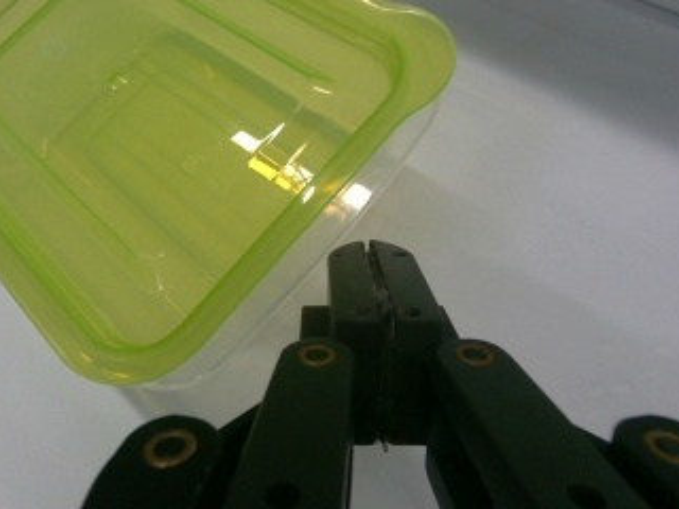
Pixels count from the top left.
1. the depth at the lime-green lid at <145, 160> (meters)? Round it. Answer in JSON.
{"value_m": 0.17}
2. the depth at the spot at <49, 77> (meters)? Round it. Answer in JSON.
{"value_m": 0.19}
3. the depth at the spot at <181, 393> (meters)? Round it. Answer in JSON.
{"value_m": 0.14}
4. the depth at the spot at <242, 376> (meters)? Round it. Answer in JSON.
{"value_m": 0.13}
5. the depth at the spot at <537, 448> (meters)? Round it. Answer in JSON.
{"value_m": 0.05}
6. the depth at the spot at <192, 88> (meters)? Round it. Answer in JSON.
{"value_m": 0.18}
